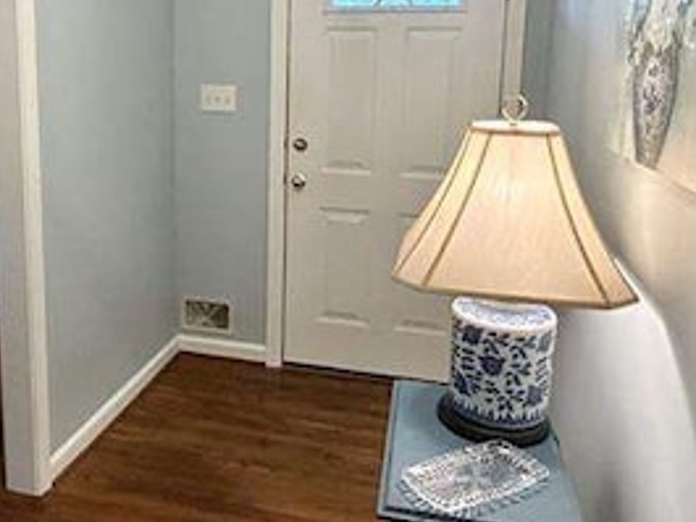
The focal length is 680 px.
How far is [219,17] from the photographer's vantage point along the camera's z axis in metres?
2.84

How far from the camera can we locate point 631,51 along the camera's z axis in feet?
4.35

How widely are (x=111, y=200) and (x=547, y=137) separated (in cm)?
178

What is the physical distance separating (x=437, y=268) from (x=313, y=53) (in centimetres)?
187

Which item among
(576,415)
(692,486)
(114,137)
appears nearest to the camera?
(692,486)

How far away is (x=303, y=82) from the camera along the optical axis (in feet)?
9.39

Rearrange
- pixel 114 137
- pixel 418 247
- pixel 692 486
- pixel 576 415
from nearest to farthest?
1. pixel 692 486
2. pixel 418 247
3. pixel 576 415
4. pixel 114 137

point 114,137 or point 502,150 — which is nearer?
point 502,150

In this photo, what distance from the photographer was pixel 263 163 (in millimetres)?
2988

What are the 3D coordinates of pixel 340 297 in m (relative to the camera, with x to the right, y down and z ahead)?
(-0.06, 0.14, 3.12)

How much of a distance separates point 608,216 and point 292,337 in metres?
1.81

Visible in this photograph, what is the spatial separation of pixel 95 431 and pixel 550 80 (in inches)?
86.2

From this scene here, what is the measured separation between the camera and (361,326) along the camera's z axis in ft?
10.3

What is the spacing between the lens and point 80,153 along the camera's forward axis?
2.23 meters

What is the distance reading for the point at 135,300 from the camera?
2813 mm

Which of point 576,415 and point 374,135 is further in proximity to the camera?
point 374,135

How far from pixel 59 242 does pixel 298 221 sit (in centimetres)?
114

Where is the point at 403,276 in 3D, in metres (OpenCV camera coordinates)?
(0.09, 0.02, 1.26)

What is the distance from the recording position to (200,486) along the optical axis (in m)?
2.37

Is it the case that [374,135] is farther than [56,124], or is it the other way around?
[374,135]

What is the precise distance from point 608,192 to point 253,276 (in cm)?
183

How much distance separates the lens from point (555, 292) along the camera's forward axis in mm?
1173

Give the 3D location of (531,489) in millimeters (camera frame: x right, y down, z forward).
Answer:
(303, 380, 1300)
